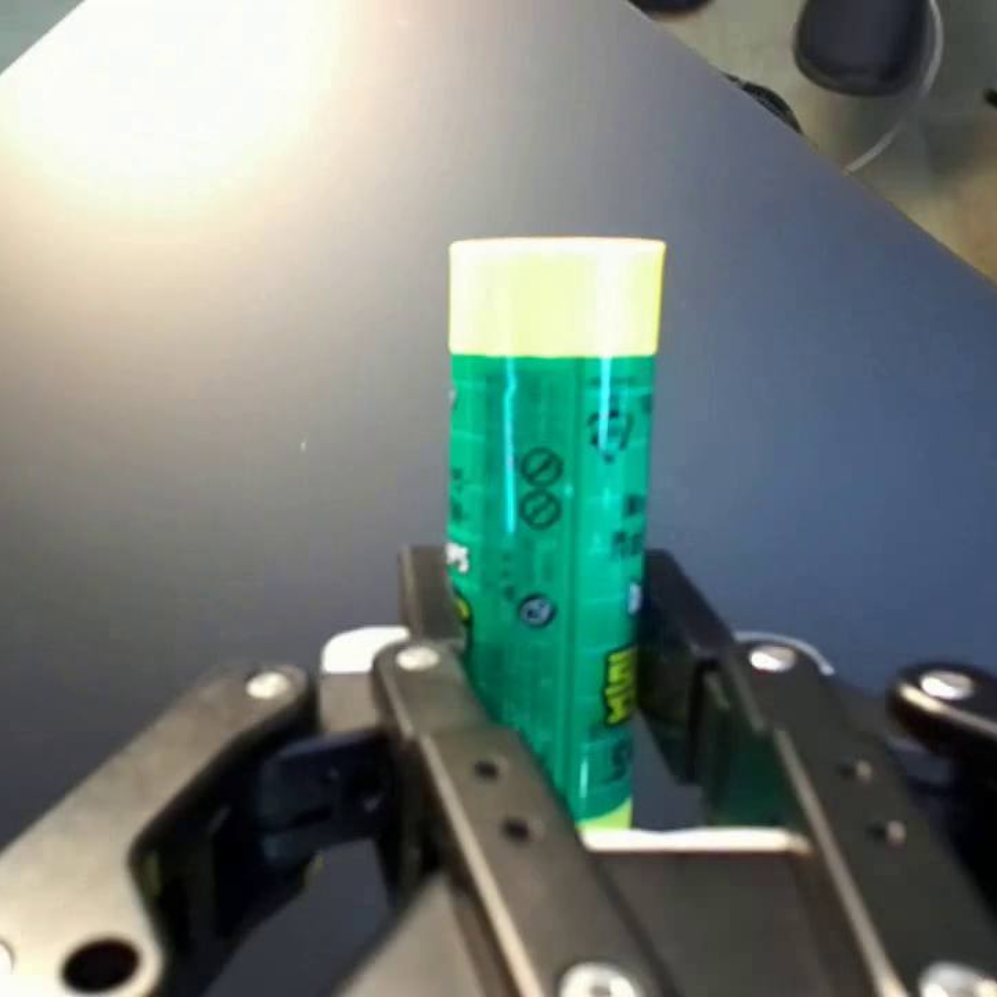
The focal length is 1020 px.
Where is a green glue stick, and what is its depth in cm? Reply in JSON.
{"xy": [555, 532], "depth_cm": 14.4}
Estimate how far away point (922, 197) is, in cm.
130.9
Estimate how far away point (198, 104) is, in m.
0.422
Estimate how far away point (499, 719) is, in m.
0.153
